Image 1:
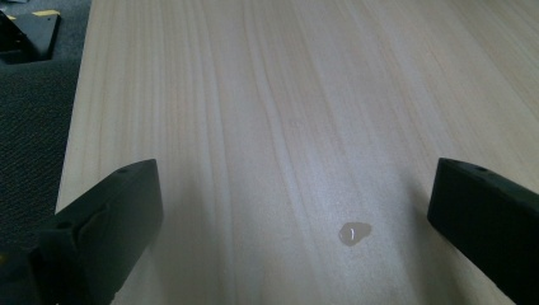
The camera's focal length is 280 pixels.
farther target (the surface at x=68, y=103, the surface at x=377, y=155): the surface at x=68, y=103
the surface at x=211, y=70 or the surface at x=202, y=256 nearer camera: the surface at x=202, y=256
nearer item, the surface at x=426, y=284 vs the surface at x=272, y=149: the surface at x=426, y=284
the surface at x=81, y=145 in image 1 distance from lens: 0.109 metres
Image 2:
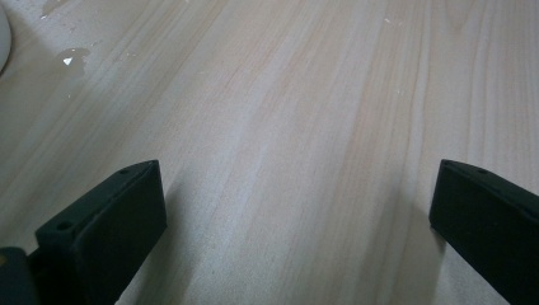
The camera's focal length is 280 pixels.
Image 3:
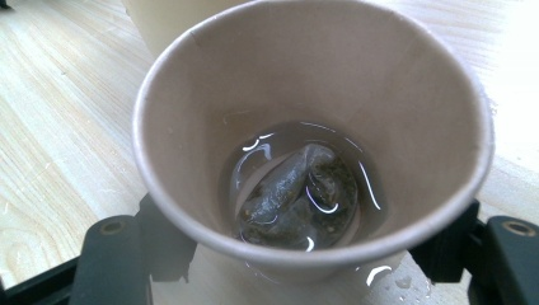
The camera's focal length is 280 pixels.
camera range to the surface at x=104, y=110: 0.180 metres
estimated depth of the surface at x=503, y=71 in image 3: 0.169 metres
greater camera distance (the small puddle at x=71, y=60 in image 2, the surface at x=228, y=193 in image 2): the small puddle at x=71, y=60 in image 2
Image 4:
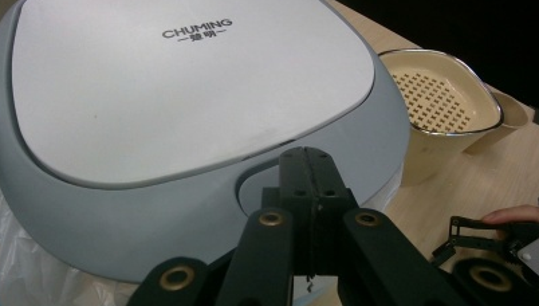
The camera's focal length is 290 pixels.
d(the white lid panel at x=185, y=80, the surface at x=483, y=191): 0.466 metres
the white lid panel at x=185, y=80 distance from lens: 0.131 metres
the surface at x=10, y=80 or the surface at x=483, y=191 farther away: the surface at x=483, y=191
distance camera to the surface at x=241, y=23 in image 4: 0.156 metres
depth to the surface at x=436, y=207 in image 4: 0.397 metres
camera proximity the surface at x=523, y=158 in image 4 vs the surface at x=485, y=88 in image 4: the surface at x=485, y=88 in image 4
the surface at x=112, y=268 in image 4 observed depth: 0.093 metres
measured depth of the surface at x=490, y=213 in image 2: 0.061 metres
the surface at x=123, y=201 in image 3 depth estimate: 0.140 metres
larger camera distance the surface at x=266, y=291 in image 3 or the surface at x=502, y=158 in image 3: the surface at x=502, y=158 in image 3
